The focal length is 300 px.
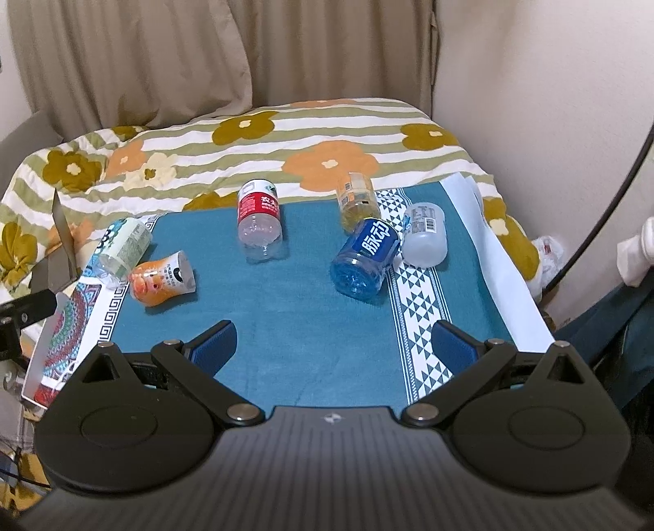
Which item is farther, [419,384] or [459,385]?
[419,384]

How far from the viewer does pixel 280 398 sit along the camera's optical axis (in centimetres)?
29.4

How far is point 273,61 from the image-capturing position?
1.204 metres

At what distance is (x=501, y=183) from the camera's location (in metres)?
0.935

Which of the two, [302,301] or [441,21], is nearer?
[302,301]

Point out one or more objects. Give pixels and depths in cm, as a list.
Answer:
- blue cup [365,257]: 34.1 cm

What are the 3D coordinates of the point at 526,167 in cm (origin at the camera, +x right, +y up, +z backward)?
(60.6, 27.2, -77.5)

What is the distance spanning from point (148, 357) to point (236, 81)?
1.371m

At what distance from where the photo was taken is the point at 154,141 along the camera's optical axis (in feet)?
3.632

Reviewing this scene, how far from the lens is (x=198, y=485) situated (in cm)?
3.5

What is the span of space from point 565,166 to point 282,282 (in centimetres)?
76.5

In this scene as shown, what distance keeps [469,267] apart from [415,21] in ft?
4.263

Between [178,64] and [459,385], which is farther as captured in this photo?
[178,64]

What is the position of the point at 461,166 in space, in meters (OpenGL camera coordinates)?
(0.378, 0.260, -0.803)

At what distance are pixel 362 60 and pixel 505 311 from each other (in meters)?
1.366

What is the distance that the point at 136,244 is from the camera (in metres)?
0.404

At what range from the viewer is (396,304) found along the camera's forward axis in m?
0.367

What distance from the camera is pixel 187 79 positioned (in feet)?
3.775
